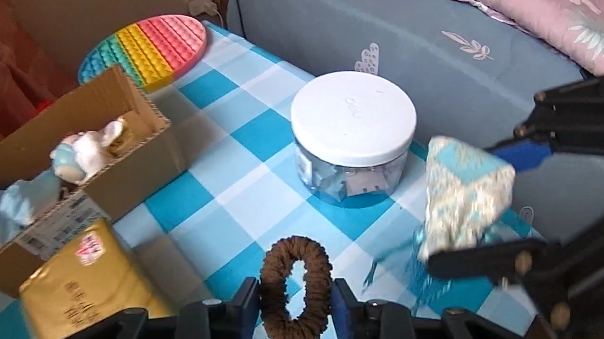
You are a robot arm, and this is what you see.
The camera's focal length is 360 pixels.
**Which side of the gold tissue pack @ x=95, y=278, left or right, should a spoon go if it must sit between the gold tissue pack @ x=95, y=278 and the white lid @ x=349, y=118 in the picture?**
Right

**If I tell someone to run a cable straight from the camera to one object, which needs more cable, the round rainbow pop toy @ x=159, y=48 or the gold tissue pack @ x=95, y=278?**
The round rainbow pop toy

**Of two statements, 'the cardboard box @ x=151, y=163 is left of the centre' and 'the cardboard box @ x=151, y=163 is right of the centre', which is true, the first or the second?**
The first

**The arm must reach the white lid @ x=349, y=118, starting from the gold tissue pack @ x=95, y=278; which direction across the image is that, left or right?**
Right

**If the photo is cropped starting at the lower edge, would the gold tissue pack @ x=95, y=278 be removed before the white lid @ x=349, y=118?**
Yes

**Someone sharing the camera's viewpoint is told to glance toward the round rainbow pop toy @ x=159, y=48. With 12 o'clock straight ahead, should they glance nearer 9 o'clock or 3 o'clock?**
9 o'clock

